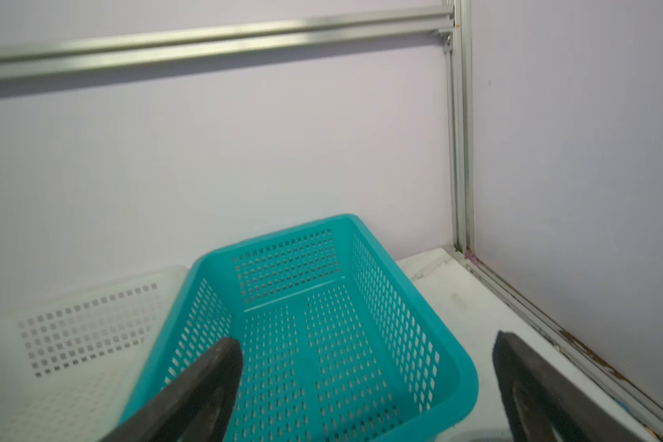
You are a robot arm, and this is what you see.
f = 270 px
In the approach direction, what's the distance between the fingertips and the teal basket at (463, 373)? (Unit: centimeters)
Still 6.0 centimeters.
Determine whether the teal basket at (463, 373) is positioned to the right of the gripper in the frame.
Yes.
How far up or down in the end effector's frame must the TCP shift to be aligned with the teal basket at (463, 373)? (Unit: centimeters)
Shift 11.4 centimeters down.
